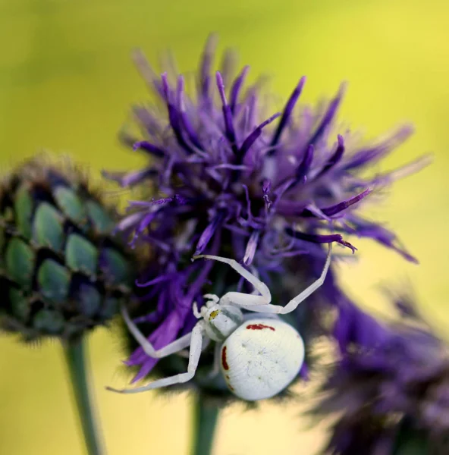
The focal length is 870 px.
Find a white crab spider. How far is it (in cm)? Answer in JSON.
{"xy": [239, 339], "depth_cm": 7.0}
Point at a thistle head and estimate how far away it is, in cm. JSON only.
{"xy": [240, 193], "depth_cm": 7.6}
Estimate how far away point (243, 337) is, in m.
0.070
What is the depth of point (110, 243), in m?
0.076
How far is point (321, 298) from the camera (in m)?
0.081
